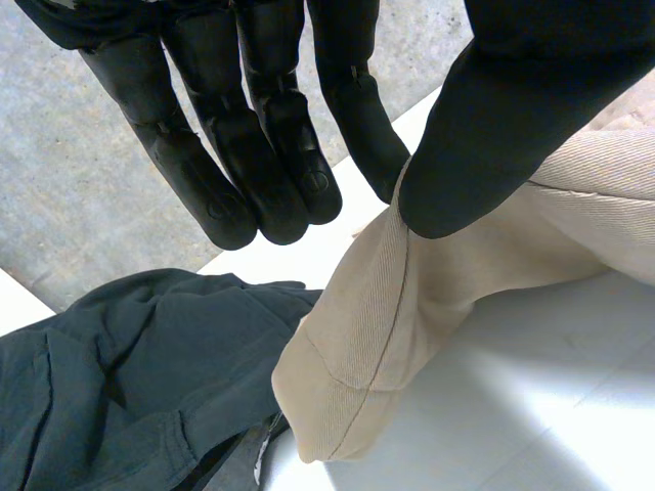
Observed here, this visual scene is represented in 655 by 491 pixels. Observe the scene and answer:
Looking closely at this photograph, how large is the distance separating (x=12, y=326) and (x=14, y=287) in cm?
6.3

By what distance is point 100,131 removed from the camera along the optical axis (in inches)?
21.92

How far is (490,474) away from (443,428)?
0.101 feet

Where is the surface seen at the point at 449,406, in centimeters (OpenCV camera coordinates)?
(5.9, 7.7, 19.6)

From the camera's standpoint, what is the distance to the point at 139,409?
27.2cm

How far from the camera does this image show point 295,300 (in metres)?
0.279

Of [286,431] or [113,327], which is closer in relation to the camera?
[286,431]

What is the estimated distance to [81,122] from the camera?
1.796 ft

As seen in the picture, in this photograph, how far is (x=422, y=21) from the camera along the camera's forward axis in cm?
64.6

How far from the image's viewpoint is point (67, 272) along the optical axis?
1.955 feet

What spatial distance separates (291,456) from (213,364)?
8.1 cm

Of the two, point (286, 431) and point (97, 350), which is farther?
point (97, 350)

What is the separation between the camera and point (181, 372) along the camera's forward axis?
28.2 cm

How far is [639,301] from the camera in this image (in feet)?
0.559

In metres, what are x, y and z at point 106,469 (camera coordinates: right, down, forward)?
(-0.120, 0.119, 0.215)

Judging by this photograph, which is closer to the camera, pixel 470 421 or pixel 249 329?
pixel 470 421

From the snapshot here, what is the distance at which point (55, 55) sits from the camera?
518 millimetres

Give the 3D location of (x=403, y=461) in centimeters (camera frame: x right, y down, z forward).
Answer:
(3.5, 10.0, 18.7)

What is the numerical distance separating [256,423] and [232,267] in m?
0.374

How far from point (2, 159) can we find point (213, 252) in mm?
304

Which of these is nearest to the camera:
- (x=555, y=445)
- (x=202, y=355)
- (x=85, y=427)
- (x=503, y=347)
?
(x=555, y=445)

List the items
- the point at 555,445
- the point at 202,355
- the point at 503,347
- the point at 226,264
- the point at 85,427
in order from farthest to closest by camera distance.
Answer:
the point at 226,264 → the point at 202,355 → the point at 85,427 → the point at 503,347 → the point at 555,445

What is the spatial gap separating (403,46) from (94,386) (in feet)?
2.078
